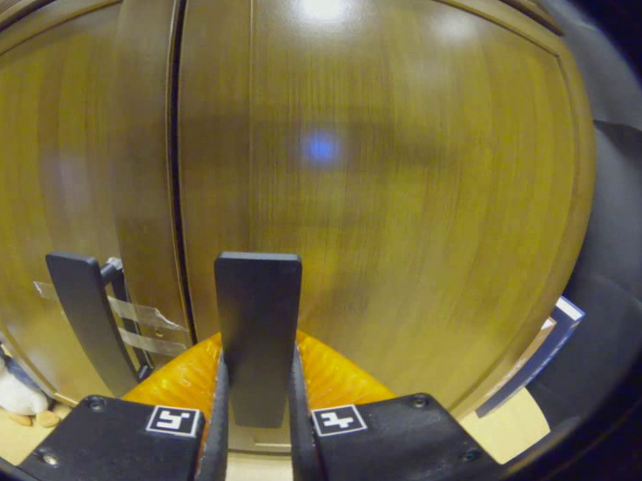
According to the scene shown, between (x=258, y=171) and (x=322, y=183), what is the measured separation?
28 millimetres

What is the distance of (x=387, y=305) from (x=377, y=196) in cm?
7.0

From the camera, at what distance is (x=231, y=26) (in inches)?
3.14

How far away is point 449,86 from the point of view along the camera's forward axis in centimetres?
10.3

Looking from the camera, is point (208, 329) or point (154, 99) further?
point (208, 329)

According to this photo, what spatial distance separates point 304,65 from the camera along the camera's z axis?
94mm

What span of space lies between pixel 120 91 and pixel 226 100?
5.3 cm

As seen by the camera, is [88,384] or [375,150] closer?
[375,150]

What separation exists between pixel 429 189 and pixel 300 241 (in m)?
0.066

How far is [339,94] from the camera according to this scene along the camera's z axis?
10.1 centimetres

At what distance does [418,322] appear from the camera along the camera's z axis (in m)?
0.160

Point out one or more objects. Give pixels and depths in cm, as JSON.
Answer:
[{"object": "closed shoe cabinet", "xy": [394, 167], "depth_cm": 11.7}]

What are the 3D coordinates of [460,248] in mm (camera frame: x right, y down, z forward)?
(77, 6, 140)

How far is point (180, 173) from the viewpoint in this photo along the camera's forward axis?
106mm

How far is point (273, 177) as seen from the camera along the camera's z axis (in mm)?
113

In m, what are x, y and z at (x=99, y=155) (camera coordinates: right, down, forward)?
(-0.102, -0.046, 0.095)

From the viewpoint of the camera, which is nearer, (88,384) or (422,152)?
(422,152)

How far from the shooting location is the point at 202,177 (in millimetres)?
108
